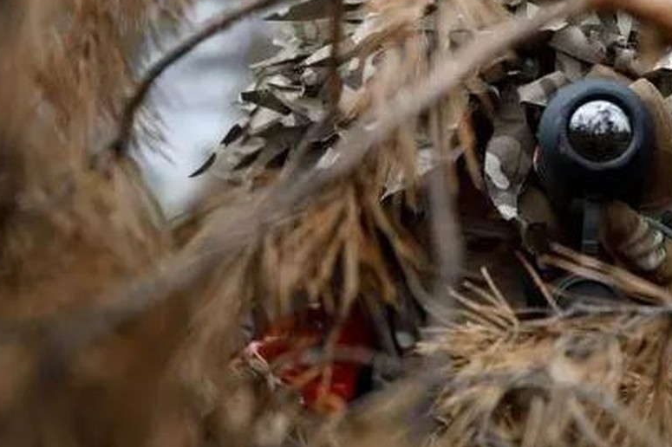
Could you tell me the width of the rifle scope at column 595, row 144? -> 2.3 inches
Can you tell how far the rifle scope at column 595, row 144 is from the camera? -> 42.5 inches
